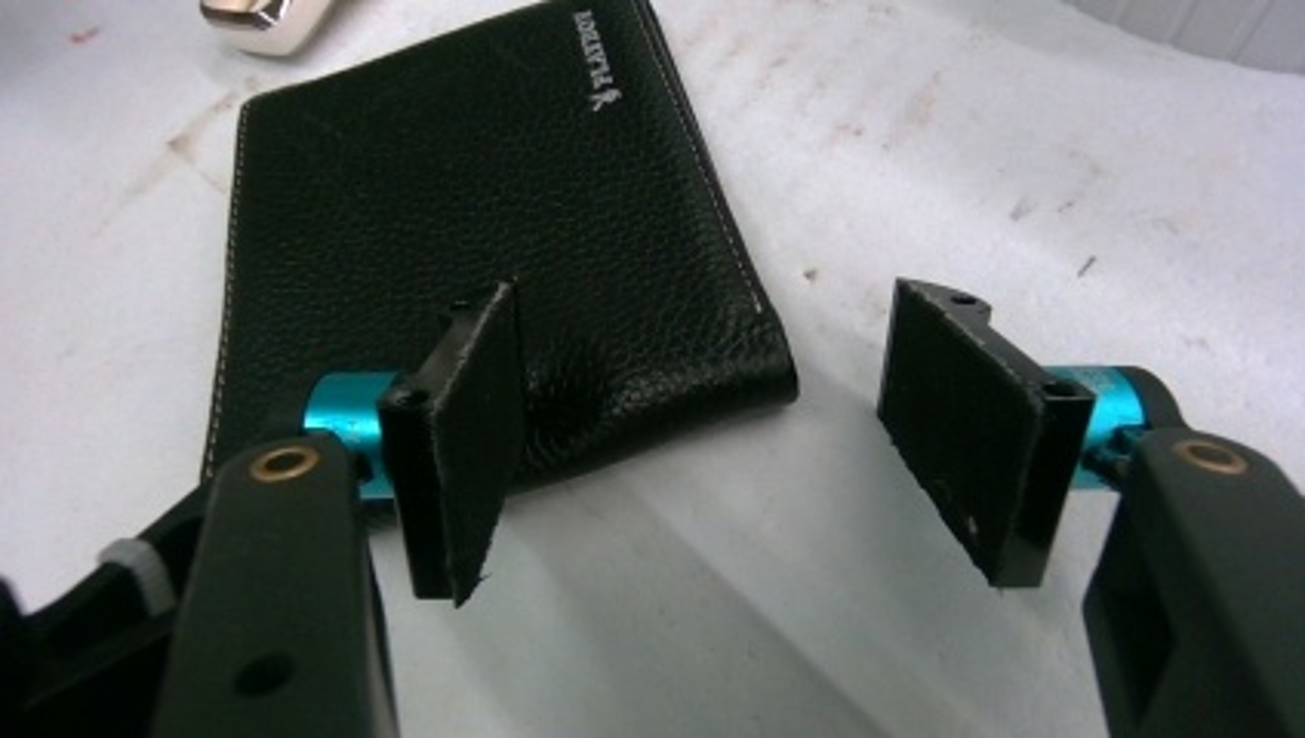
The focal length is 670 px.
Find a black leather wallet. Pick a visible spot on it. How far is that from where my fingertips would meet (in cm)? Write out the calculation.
Where the fingertips would meet: at (704, 407), depth ≈ 11.2 cm
Black leather wallet: at (490, 161), depth ≈ 14.0 cm
Forward = object depth − fingertip depth = 14.0 − 11.2 = 2.8 cm
Right of the fingertips ≈ -4.2 cm
Down from the fingertips ≈ -5.0 cm
Straight-line distance = √(forward² + right² + down²) = √(2.8² + (-4.2)² + (-5.0)²) = 7.1 cm
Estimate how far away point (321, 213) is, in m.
0.144
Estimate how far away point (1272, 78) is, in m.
0.118
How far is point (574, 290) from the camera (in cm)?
11.0
